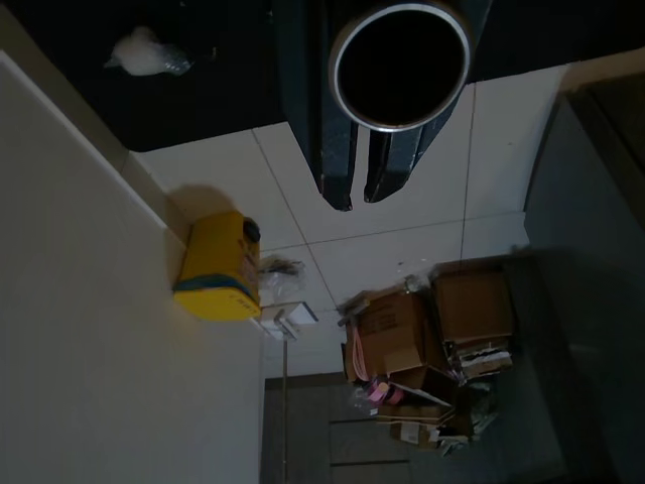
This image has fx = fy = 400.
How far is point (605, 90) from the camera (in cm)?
86.2
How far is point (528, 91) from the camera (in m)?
0.90
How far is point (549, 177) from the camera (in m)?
0.99
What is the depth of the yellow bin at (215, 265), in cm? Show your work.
Actual span ≈ 21.7 cm
Opposite edges: (182, 266), (257, 265)
Span in the image = √((257 − 182)² + (266 − 265)²) = 75 px
Depth = focal length × actual span ÷ span in the image = 400 × 21.7 ÷ 75 = 115.7 cm
